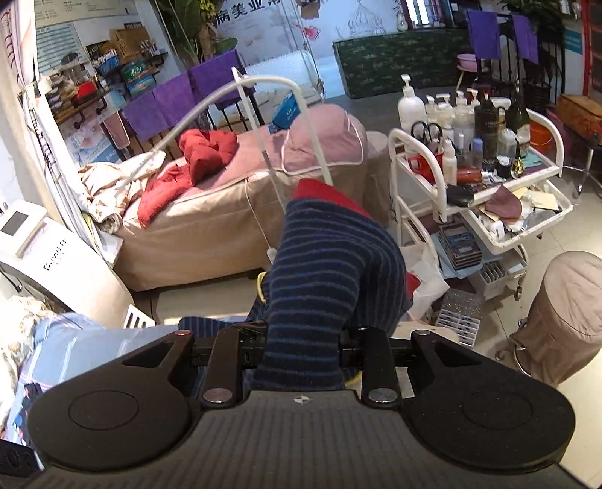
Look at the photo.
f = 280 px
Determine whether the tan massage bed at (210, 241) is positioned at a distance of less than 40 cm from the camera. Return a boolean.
False
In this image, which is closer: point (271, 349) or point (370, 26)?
Point (271, 349).
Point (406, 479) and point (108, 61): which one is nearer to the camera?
Point (406, 479).
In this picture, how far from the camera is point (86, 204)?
~92.4 cm.
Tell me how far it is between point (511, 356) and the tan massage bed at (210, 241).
~120.4 cm.
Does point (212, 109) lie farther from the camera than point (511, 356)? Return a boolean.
True
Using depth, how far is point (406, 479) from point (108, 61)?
~199.5 cm.
